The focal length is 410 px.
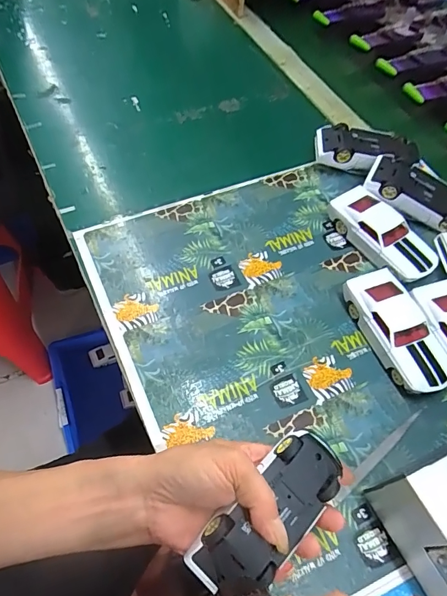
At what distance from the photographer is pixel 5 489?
0.926ft

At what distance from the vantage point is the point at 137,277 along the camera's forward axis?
44.5 centimetres

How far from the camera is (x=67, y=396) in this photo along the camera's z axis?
1.12 meters

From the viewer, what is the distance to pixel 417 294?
42.0 cm

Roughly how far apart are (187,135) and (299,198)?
182 mm

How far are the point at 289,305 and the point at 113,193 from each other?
253 millimetres

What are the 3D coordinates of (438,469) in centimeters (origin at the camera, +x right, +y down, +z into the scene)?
(14.4, 11.6, 27.5)

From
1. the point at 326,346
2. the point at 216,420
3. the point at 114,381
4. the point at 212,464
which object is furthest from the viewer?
the point at 114,381

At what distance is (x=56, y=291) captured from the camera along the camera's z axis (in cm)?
124.9

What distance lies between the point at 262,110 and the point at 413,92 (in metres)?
0.20

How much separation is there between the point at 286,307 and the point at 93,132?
355 millimetres

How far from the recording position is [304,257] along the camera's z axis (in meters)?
0.47

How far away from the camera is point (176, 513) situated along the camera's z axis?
26.3 cm

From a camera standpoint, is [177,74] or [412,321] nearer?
[412,321]

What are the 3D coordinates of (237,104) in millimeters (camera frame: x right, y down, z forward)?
(18, -270, 614)

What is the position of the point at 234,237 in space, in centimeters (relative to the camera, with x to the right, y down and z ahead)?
(1.1, -6.8, 48.3)

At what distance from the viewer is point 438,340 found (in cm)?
39.7

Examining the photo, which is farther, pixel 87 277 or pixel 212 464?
pixel 87 277

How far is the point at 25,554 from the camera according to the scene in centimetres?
26.8

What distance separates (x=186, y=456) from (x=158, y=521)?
0.05 metres

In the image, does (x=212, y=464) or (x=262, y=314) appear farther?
(x=262, y=314)

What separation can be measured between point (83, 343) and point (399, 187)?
3.003ft

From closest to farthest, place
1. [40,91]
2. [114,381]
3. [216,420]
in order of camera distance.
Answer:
[216,420], [40,91], [114,381]
